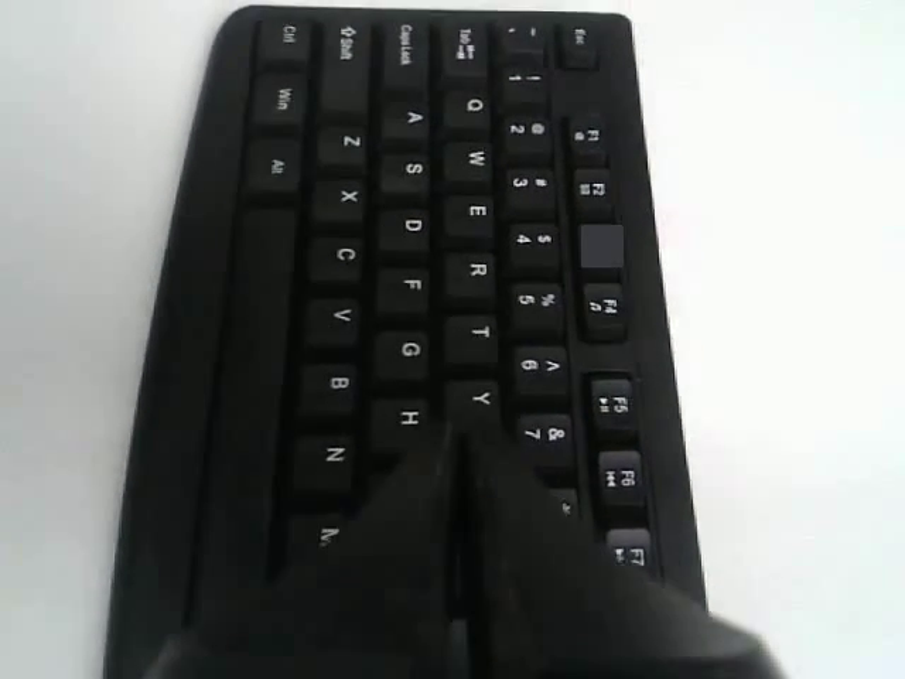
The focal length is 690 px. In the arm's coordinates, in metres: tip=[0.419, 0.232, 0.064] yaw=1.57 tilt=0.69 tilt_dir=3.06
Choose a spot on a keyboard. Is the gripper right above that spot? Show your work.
Keyboard: at (413, 236)
Where the gripper would land: (439, 519)
Error right in the picture ~ -0.008 m
Error up in the picture ~ 0.077 m
Picture right, in the arm's axes = (cos(yaw), sin(yaw)) = (cos(1.57), sin(1.57)) = (0.001, 1.000)
Picture up, in the arm's axes = (-sin(yaw), cos(yaw)) = (-1.000, 0.001)
Move = error right * picture right + error up * picture up = -0.008 * (0.001, 1.000) + 0.077 * (-1.000, 0.001) = (-0.077, -0.008) m
Target = tip + move = (0.419, 0.232) + (-0.077, -0.008) = (0.342, 0.224) m
Length of the move = sqrt((-0.077)**2 + (-0.008)**2) = 0.077 m
Lined up (within 0.02 m)? 0.077 >= 0.02, so no
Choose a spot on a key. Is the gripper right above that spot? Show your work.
Key: at (328, 389)
Where the gripper would land: (439, 519)
Error right in the picture ~ -0.029 m
Error up in the picture ~ 0.032 m
Picture right, in the arm's axes = (cos(yaw), sin(yaw)) = (cos(1.57), sin(1.57)) = (0.001, 1.000)
Picture up, in the arm's axes = (-sin(yaw), cos(yaw)) = (-1.000, 0.001)
Move = error right * picture right + error up * picture up = -0.029 * (0.001, 1.000) + 0.032 * (-1.000, 0.001) = (-0.032, -0.029) m
Target = tip + move = (0.419, 0.232) + (-0.032, -0.029) = (0.387, 0.203) m
Length of the move = sqrt((-0.032)**2 + (-0.029)**2) = 0.043 m
Lined up (within 0.02 m)? 0.043 >= 0.02, so no
